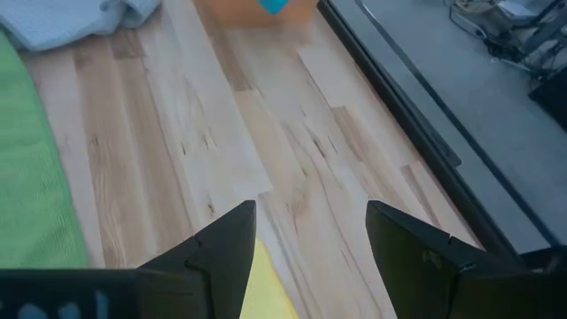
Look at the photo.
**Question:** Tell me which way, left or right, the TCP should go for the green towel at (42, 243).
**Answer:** Left

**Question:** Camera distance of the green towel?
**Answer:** Approx. 24.8 centimeters

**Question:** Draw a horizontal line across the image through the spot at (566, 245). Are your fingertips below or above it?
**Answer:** Above

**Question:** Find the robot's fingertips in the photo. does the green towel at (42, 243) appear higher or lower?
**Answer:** Lower

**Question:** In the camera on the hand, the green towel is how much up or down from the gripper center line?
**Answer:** Down 9.9 centimeters

